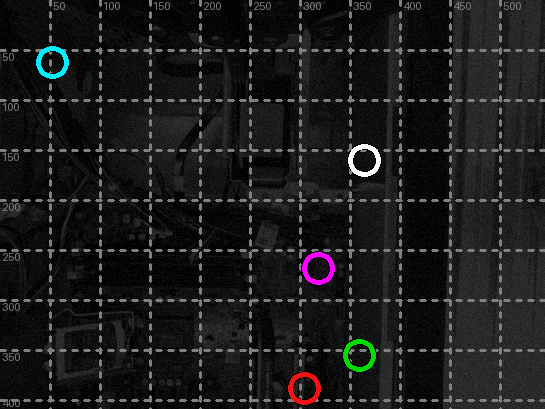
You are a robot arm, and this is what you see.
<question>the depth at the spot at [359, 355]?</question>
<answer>Approx. 263 mm.</answer>
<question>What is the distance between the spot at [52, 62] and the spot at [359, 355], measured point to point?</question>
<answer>Approx. 341 mm.</answer>
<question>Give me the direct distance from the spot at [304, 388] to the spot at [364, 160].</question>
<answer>Approx. 209 mm.</answer>
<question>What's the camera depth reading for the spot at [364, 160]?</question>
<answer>Approx. 278 mm.</answer>
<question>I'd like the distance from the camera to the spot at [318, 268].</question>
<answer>Approx. 307 mm.</answer>
